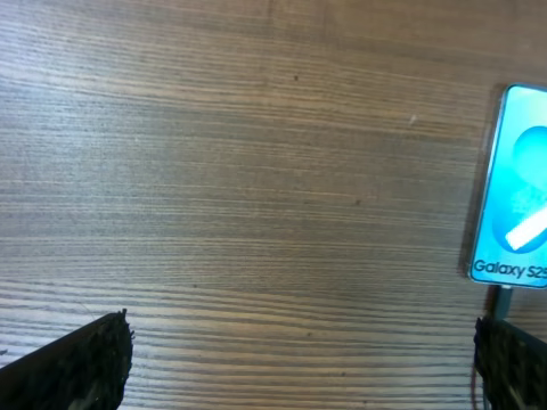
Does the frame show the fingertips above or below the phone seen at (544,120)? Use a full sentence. The fingertips appear below the phone seen at (544,120) in the frame.
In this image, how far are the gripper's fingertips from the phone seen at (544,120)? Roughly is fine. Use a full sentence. The distance separating the phone seen at (544,120) from the fingertips is 26 centimetres.
